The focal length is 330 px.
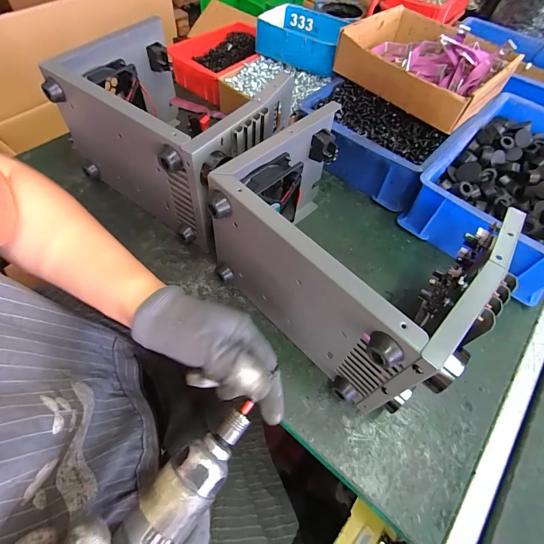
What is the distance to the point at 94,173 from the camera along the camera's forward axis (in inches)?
17.93

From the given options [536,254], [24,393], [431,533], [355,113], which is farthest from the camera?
[355,113]

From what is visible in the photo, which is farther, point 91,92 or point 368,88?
point 368,88

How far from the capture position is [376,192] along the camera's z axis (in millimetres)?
482

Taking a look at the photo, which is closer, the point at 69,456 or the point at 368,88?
the point at 69,456

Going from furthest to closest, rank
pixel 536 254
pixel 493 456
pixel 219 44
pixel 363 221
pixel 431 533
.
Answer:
pixel 219 44
pixel 363 221
pixel 536 254
pixel 493 456
pixel 431 533

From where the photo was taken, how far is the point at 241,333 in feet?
0.888

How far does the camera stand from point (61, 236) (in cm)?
29.0

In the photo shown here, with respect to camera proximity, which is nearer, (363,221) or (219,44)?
(363,221)

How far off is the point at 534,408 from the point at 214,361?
338mm

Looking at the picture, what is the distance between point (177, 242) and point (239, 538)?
1.198ft

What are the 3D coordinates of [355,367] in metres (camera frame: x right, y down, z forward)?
(0.073, 0.084, 0.288)

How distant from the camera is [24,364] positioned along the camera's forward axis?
0.252 meters

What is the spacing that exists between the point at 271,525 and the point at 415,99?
0.586 m

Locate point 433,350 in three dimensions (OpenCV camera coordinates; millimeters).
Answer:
(103, 50, 209)

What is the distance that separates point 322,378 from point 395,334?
0.475 ft

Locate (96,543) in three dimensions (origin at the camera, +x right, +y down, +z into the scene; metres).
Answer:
(-0.103, 0.159, 0.192)

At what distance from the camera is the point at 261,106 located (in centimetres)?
34.3

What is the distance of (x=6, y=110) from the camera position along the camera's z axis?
72.6cm

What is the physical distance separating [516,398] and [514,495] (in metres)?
0.092

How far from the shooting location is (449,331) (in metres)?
0.217

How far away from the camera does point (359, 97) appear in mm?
513

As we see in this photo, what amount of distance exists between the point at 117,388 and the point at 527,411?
1.495ft
